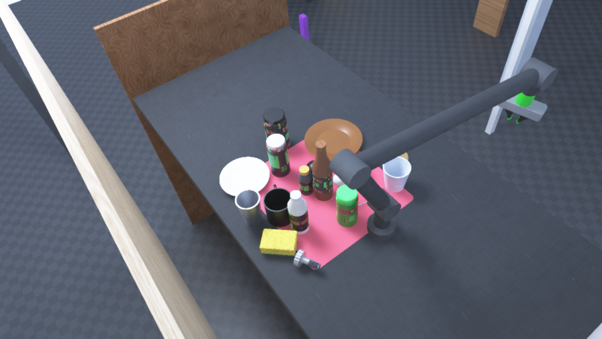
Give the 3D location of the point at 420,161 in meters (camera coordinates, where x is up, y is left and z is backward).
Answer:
(0.028, -0.395, -1.431)

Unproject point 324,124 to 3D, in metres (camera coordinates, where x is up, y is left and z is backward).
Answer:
(0.164, -0.084, -1.561)

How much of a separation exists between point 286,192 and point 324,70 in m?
0.69

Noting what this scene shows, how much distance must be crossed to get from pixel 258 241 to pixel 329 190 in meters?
0.26

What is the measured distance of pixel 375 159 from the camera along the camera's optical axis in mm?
955

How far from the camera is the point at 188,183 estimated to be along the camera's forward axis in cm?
225.4

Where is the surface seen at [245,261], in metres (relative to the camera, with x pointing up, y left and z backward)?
(-0.493, 0.296, -2.308)

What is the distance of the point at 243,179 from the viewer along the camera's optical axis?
4.717 ft

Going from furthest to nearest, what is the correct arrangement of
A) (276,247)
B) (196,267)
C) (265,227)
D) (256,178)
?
(196,267), (256,178), (265,227), (276,247)

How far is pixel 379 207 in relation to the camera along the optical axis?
1131 millimetres

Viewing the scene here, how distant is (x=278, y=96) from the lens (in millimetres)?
1698

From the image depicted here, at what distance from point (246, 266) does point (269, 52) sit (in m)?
1.11

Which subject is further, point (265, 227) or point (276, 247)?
point (265, 227)

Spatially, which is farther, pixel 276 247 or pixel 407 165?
pixel 407 165

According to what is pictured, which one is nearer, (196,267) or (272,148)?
(272,148)

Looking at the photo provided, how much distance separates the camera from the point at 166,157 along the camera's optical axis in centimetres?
205.7

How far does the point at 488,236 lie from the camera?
1.23m

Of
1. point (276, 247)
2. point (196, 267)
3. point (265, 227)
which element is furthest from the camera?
point (196, 267)

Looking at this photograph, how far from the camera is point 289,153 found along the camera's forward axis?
150.2cm

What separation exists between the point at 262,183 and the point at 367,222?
36.8 centimetres

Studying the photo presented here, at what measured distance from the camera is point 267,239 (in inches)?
48.95

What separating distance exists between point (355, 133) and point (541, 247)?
0.67 m

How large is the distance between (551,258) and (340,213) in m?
0.58
